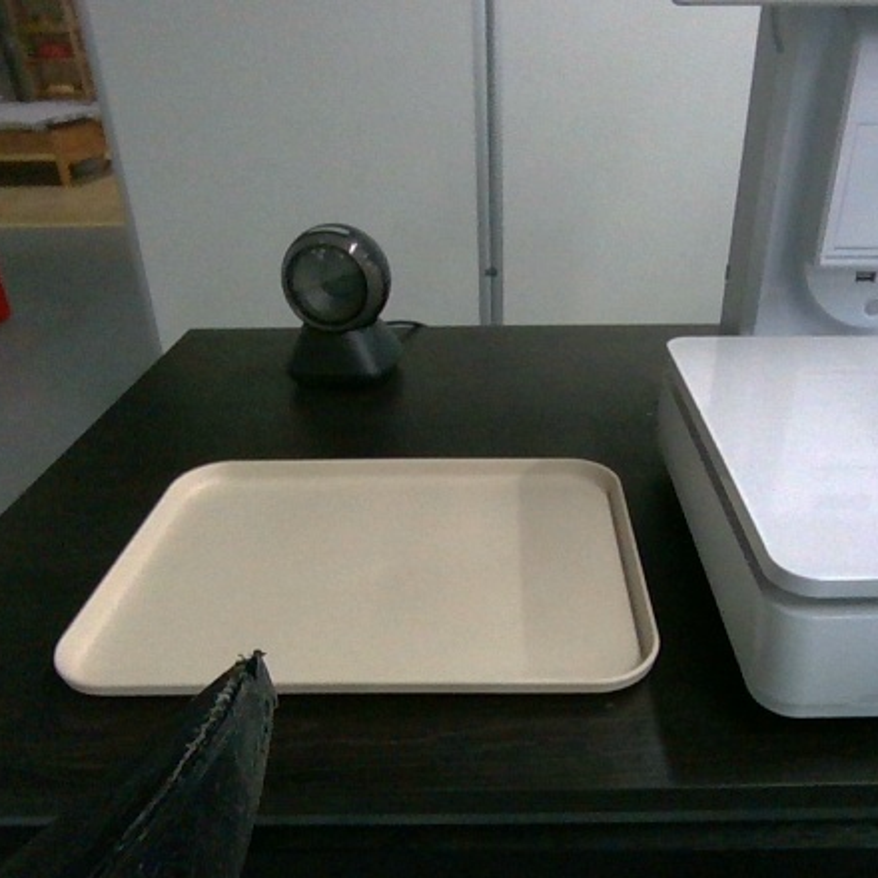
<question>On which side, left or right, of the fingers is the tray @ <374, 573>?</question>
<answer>Left.</answer>
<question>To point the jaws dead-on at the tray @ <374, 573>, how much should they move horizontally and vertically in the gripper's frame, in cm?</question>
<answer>Left 9.3 cm and down 21.0 cm.</answer>
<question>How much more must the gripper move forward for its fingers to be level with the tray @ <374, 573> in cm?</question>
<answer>31.0 cm.</answer>
